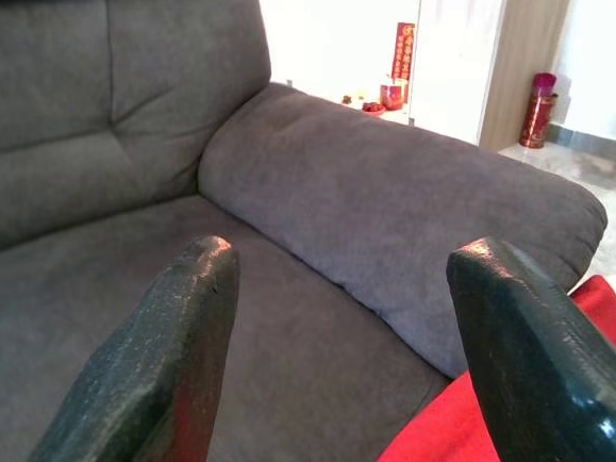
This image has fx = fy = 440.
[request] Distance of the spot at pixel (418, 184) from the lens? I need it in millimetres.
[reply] 504mm.
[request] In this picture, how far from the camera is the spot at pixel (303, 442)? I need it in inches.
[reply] 14.8in.
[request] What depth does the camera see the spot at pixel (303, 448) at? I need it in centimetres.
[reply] 37.2cm.
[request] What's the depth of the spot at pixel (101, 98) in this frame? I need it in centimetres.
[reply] 66.3cm.
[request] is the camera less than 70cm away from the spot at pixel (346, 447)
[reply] Yes.
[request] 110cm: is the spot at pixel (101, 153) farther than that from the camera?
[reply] No.
